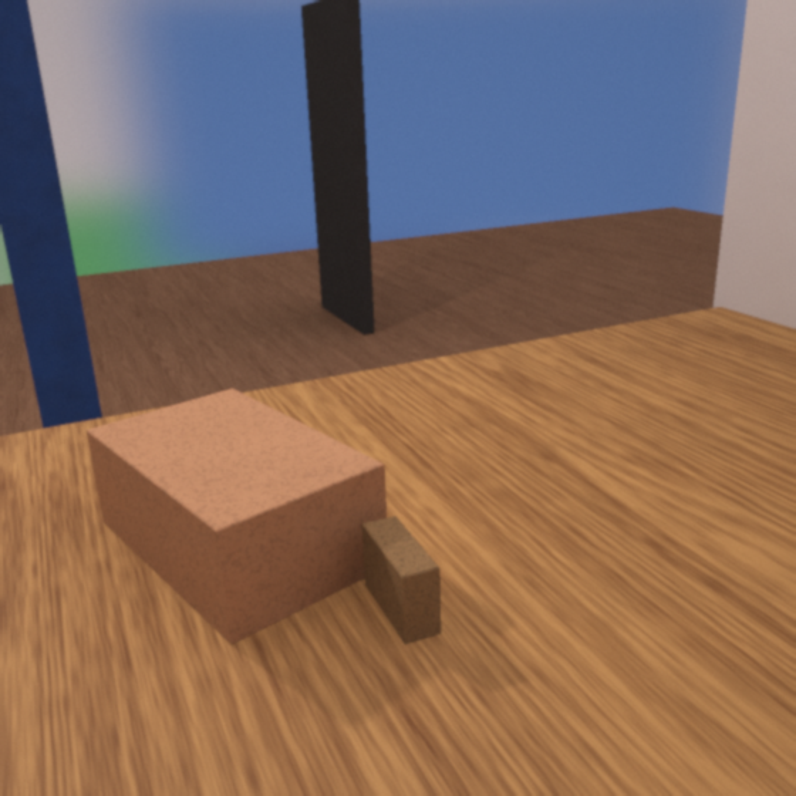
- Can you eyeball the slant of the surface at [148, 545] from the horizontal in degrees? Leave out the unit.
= 90
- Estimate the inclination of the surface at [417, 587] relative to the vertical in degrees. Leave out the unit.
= 0
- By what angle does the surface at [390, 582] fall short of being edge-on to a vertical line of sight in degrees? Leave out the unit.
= 0
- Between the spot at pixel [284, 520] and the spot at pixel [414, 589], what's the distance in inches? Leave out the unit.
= 3
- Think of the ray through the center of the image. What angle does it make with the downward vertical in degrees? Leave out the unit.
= 69
